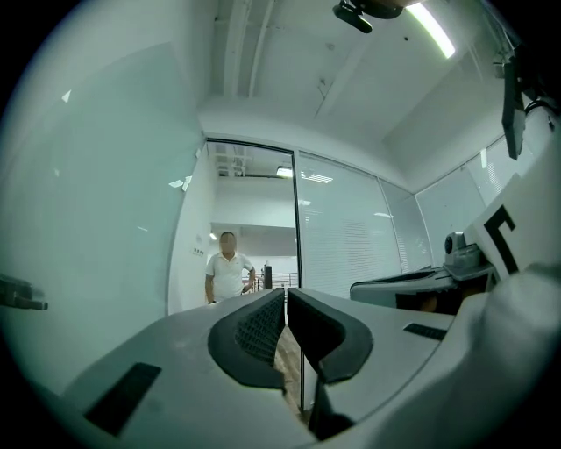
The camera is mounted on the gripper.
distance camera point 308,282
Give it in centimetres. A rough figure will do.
About 86cm
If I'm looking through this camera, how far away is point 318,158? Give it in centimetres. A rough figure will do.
About 133cm
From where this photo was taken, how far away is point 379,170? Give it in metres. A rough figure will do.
About 1.68m
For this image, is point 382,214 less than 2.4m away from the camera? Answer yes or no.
Yes
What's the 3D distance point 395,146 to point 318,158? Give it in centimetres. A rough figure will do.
About 244cm
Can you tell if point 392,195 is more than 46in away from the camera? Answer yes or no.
Yes
